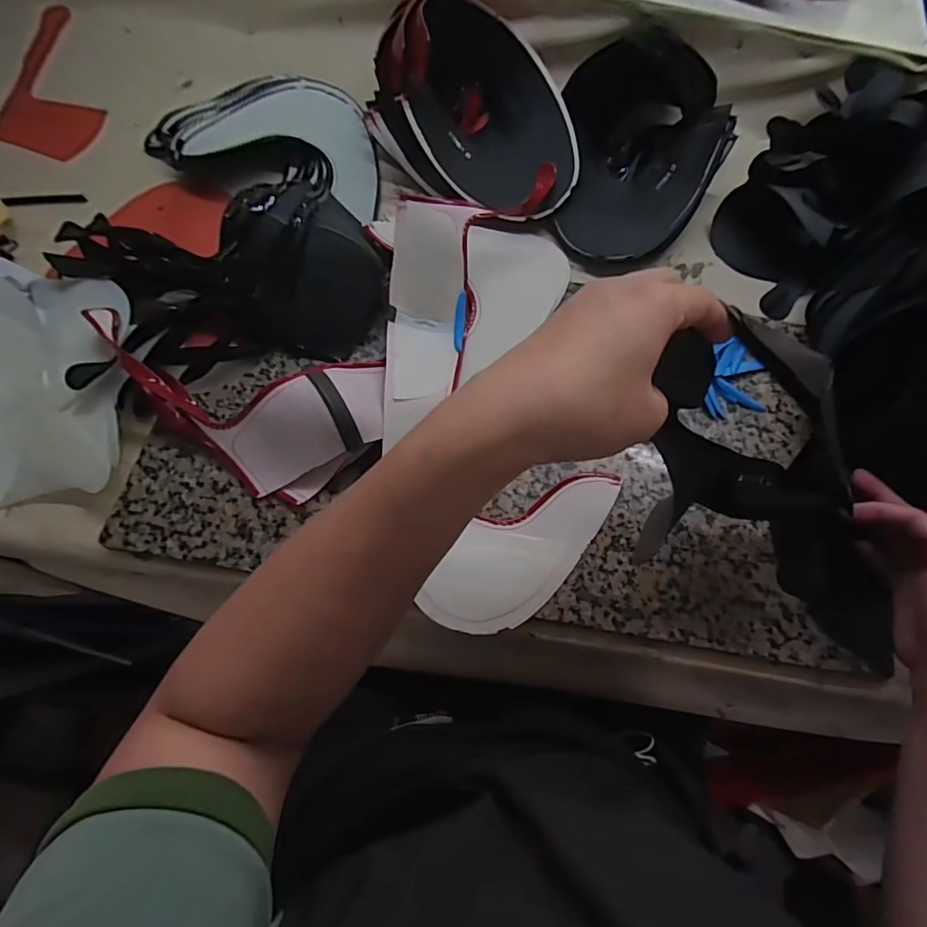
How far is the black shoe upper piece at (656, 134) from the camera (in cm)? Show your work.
Endpoints: (645, 25), (643, 261)
Physical size ≈ 25.2 cm
Apparent size = √((645 − 643)² + (261 − 25)²) = 236 px
Focal length ≈ 490 px
Distance = focal length × physical size ÷ apparent size = 490 × 25.2 ÷ 236 = 52.3 cm
